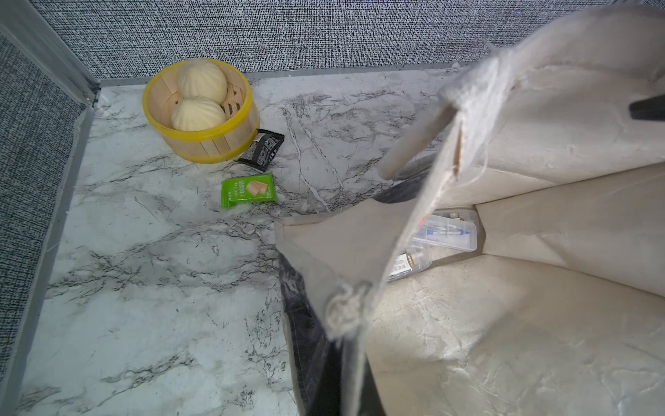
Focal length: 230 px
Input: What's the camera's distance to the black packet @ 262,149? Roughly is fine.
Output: Roughly 39 centimeters
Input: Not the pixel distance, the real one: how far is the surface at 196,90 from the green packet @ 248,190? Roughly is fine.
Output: Roughly 17 centimeters
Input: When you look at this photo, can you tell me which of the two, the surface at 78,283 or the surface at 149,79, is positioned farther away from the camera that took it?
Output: The surface at 149,79
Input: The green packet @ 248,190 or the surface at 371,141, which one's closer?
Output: The green packet @ 248,190
